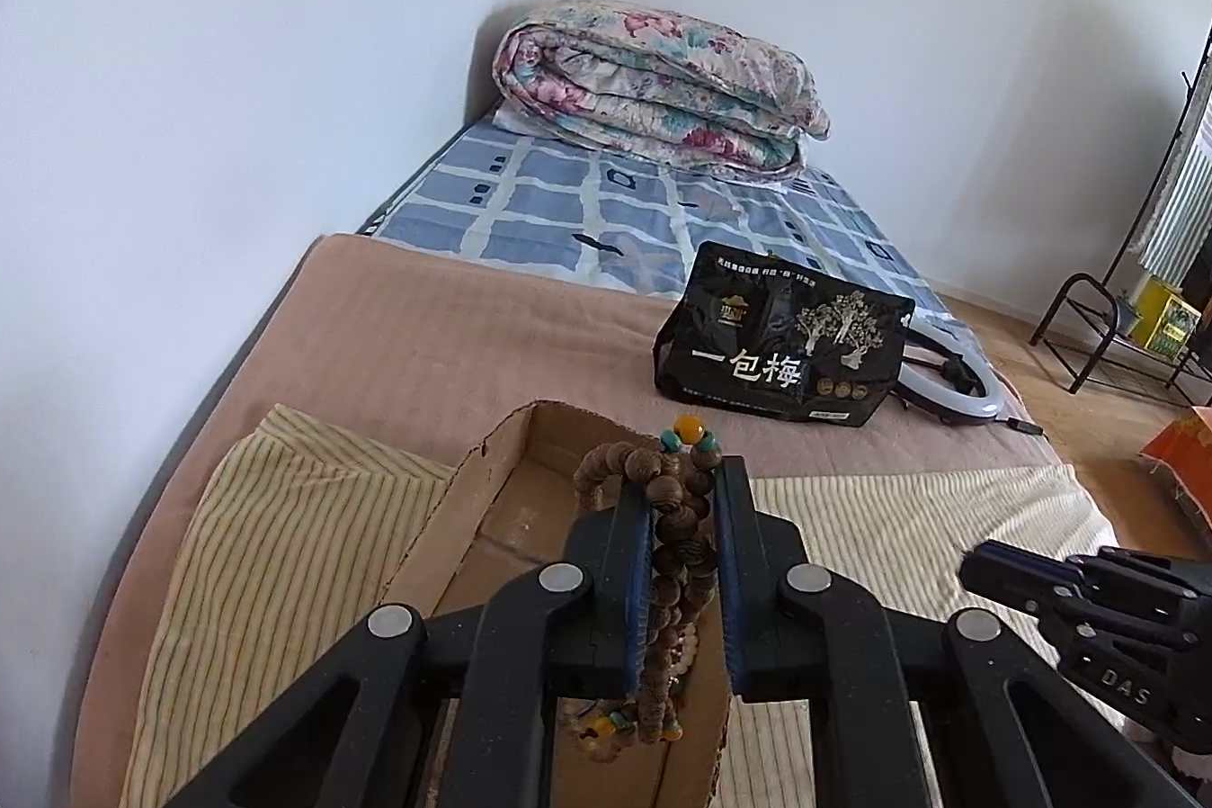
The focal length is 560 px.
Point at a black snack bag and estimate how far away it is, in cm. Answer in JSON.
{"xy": [770, 336], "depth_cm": 50.7}
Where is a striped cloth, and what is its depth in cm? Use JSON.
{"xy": [307, 519], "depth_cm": 28.2}
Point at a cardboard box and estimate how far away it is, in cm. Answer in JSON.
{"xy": [506, 511], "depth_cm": 34.6}
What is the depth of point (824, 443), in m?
0.533
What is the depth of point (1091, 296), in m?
1.834
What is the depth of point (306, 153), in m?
0.435
